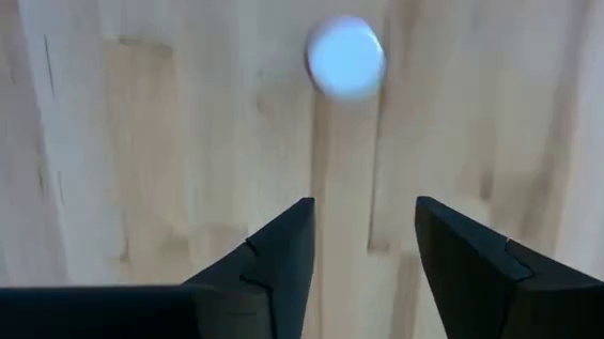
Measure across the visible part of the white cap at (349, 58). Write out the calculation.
Real span ≈ 2.9 cm
Edges: (306, 58), (384, 58)
Apparent span = 384 - 306 = 78 px
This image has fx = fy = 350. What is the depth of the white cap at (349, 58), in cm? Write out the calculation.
Depth = focal length * real span / apparent span = 350 * 2.9 / 78 = 13.0 cm
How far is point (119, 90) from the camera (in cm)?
22.3
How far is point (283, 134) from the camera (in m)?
0.235
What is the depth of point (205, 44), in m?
0.218
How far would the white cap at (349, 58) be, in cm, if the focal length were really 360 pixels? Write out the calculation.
Depth = focal length * real span / apparent span = 360 * 2.9 / 78 = 13.4 cm
